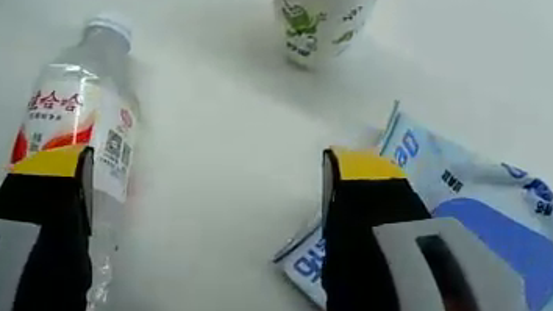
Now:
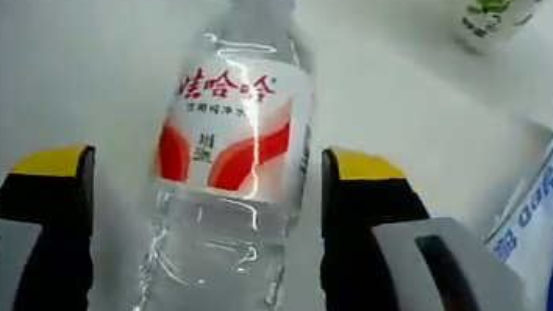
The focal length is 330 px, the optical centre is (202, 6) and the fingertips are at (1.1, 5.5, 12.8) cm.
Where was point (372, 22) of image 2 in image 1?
[210, 52]
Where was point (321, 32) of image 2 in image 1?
[163, 63]
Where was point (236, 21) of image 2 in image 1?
[77, 54]
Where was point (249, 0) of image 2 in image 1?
[91, 39]
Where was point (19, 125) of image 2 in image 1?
out of view
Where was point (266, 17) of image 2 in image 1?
[101, 52]
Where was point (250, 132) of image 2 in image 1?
[62, 132]
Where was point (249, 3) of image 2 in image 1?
[90, 42]
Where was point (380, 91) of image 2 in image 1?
[207, 109]
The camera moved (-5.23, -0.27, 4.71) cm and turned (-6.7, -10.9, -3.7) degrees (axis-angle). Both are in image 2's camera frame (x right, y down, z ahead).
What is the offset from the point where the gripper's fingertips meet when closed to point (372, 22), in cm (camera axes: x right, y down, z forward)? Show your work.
Match in image 1: (210, 52)
Lens distortion: too large to triangulate
Depth ≈ 17.1 cm
Right of the camera ≈ 9.7 cm
Down from the camera ≈ 0.9 cm
Offset = (right, down, depth) − fingertips = (9.7, 0.9, 17.1) − (1.1, 5.5, 12.8) = (8.6, -4.6, 4.3) cm
Would the fingertips close on that exact spot? no
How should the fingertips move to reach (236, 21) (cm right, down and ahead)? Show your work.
Match in image 1: (77, 54)
Lens distortion: too large to triangulate
Depth ≈ 13.7 cm
Right of the camera = (x − centre x) × depth ÷ focal length = (236 − 202) × 13.7 ÷ 330 = 1.4 cm
Down from the camera = (y − centre y) × depth ÷ focal length = (21 − 6) × 13.7 ÷ 330 = 0.6 cm
Offset = (right, down, depth) − fingertips = (1.4, 0.6, 13.7) − (1.1, 5.5, 12.8) = (0.3, -4.9, 0.9) cm
Would the fingertips close on that exact spot? no
